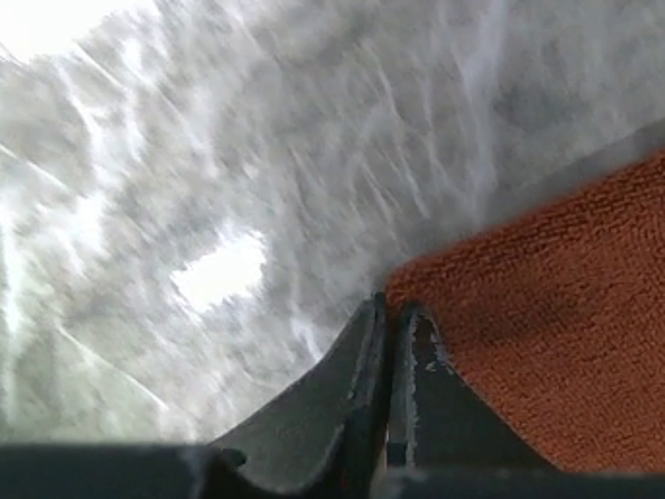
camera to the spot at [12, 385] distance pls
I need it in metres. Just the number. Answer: 0.17
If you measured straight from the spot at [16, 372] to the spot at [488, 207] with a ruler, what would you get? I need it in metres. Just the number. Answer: 0.10
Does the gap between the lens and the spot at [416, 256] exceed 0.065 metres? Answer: yes
